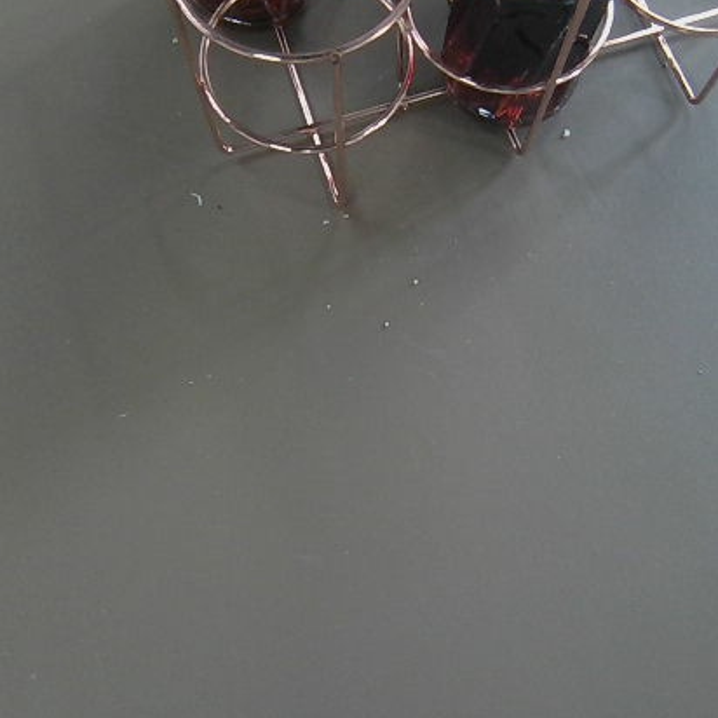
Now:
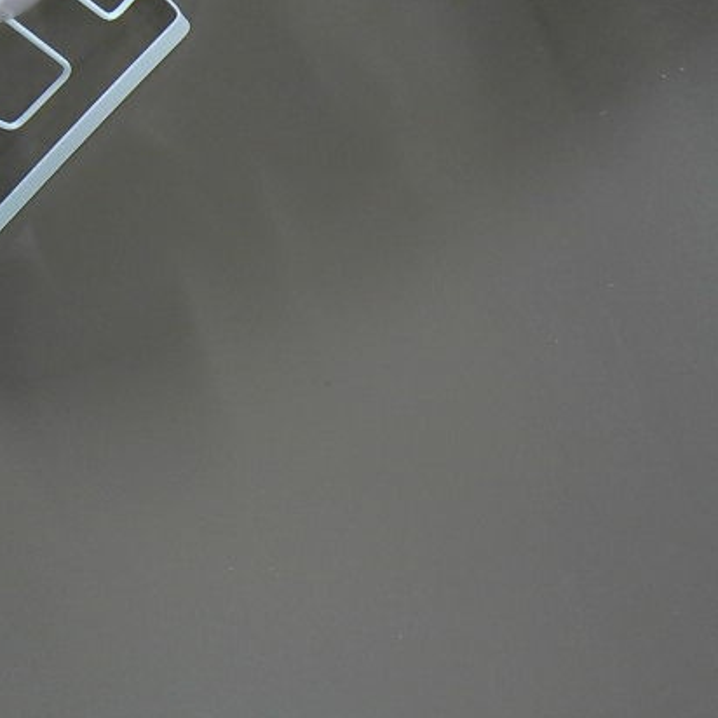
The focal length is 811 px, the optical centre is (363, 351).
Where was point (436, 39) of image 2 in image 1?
out of view
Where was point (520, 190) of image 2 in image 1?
[21, 493]
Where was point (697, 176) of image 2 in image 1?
[212, 493]
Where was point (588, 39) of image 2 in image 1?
[118, 335]
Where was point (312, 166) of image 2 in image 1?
out of view
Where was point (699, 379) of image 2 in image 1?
out of view
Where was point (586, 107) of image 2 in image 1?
[106, 407]
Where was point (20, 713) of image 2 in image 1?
out of view
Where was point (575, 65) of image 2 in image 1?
[102, 361]
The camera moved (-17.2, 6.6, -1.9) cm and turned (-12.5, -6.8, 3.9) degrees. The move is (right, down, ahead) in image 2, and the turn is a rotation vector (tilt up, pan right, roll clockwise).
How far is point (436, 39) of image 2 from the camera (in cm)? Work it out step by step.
Match in image 1: out of view, so can't triangulate
Depth ≈ 38.5 cm
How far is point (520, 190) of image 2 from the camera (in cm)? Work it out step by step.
Match in image 1: (21, 493)
Lens distortion: small
Corrected for the turn = (21, 493) rotated by (12.5, 6.8, -3.9) degrees = (138, 331)
Shift in x = 138 - 520 = -382 px
Pixels from centre = 138 - 363 = -225 px
Depth = (focal length · move right - pixels from centre · move ahead) / shift = (811 · (-17.2) - (-225) · (-1.9)) / (-382) = (-13949.2 - 427.5) / (-382) = -14376.7 / (-382) = 37.6 cm
